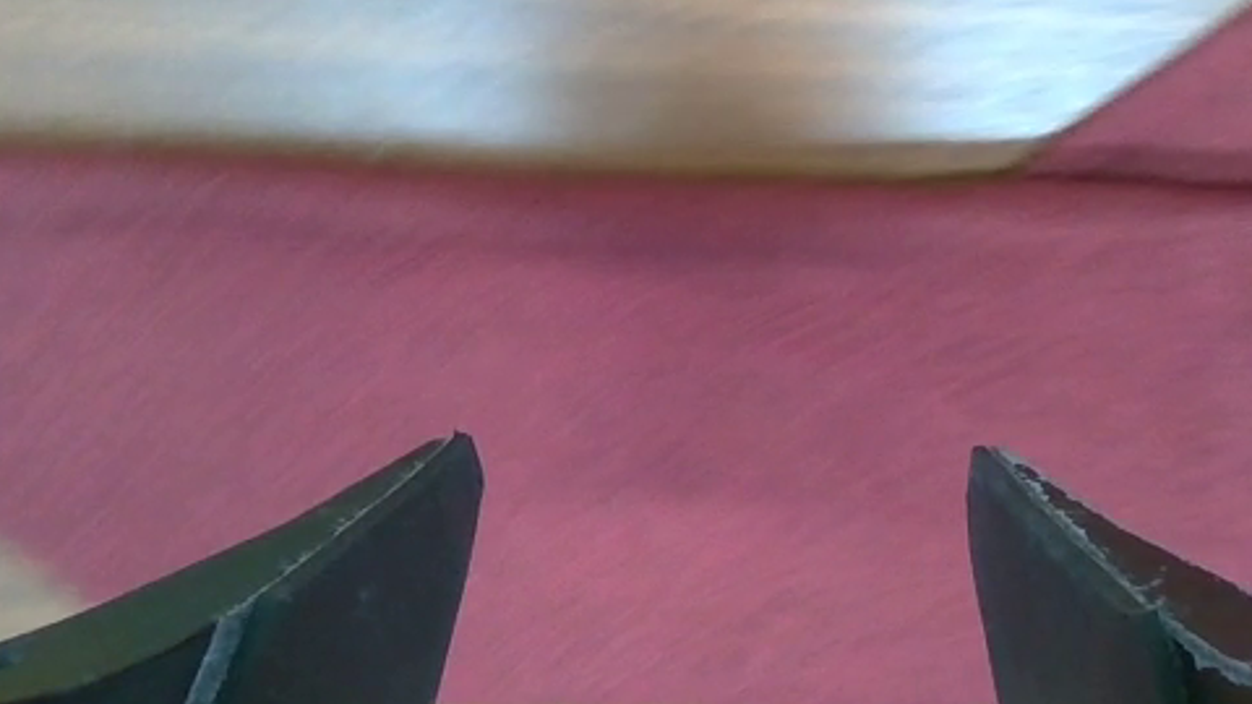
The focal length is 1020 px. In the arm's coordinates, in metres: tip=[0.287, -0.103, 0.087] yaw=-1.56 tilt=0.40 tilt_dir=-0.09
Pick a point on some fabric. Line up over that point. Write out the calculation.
Fabric: at (726, 392)
Going straight down, the gripper lands at: (716, 257)
Gap right in the image ≈ 0.002 m
Gap up in the image ≈ -0.034 m
Image right, in the arm's axes = (cos(yaw), sin(yaw)) = (cos(-1.56), sin(-1.56)) = (0.011, -1.000)
Image up, in the arm's axes = (-sin(yaw), cos(yaw)) = (1.000, 0.011)
Move = gap right × image right + gap up × image up = 0.002 × (0.011, -1.000) + (-0.034) × (1.000, 0.011) = (-0.034, -0.002) m
Target = tip + move = (0.287, -0.103) + (-0.034, -0.002) = (0.253, -0.105) m
Length of the move = √((-0.034)² + (-0.002)²) = 0.034 m
Lined up already (within 0.02 m)? 0.034 ≥ 0.02, so no
